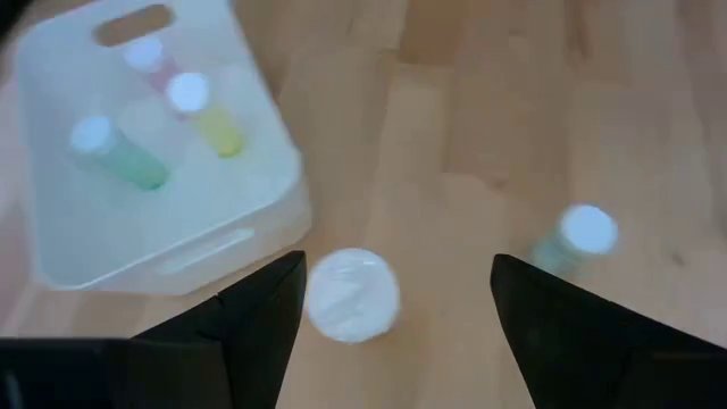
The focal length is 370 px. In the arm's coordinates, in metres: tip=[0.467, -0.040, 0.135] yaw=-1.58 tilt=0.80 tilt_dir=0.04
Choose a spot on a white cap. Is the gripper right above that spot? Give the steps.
White cap: pixel (353, 297)
Spot straight below the gripper: (395, 315)
Offset right in the picture ~ -0.020 m
Offset up in the picture ~ 0.008 m
Picture right, in the arm's axes = (cos(yaw), sin(yaw)) = (cos(-1.58), sin(-1.58)) = (-0.009, -1.000)
Picture up, in the arm's axes = (-sin(yaw), cos(yaw)) = (1.000, -0.009)
Move = offset right * picture right + offset up * picture up = -0.020 * (-0.009, -1.000) + 0.008 * (1.000, -0.009) = (0.008, 0.020) m
Target = tip + move = (0.467, -0.040) + (0.008, 0.020) = (0.475, -0.020) m
Length of the move = sqrt(0.008**2 + 0.020**2) = 0.022 m
Lined up (within 0.02 m)? 0.022 >= 0.02, so no
